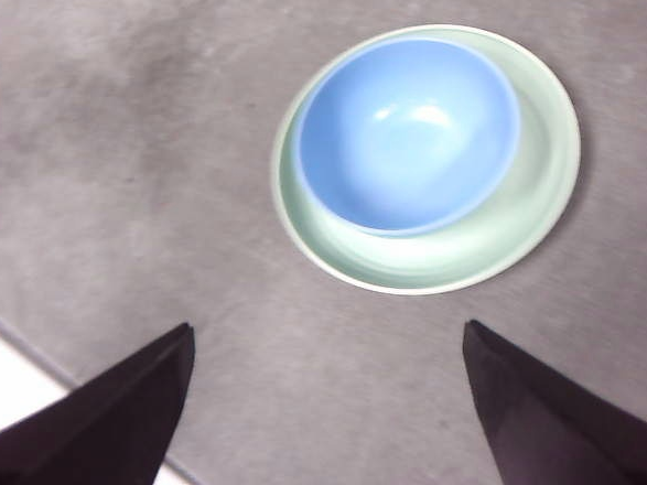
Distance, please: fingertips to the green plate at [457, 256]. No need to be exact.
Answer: about 9 inches
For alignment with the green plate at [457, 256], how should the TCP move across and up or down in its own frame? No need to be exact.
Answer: 3 inches to the right, 3 inches down
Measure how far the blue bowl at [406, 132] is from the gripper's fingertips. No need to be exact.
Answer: about 11 inches
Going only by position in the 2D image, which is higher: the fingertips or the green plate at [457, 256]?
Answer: the green plate at [457, 256]
